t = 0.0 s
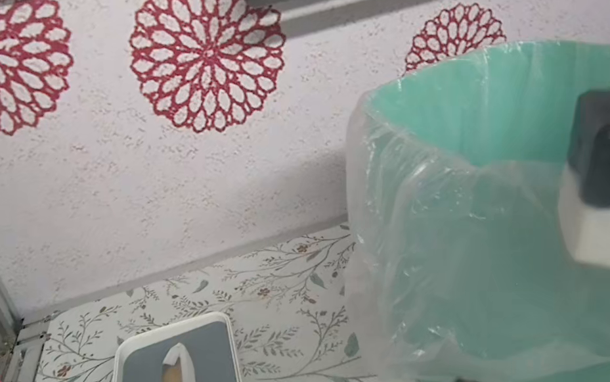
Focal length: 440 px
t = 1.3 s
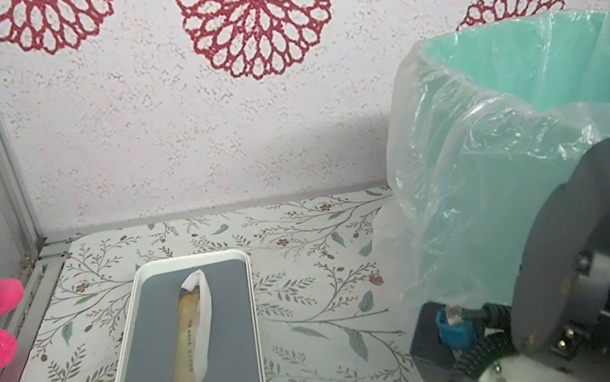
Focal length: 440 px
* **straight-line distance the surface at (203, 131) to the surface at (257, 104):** 8 cm
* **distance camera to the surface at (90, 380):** 42 cm
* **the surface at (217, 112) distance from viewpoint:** 60 cm
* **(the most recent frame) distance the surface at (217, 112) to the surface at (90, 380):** 34 cm
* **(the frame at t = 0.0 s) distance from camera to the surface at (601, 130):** 13 cm
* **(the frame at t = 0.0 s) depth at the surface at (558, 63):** 40 cm
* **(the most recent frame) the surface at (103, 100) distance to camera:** 56 cm
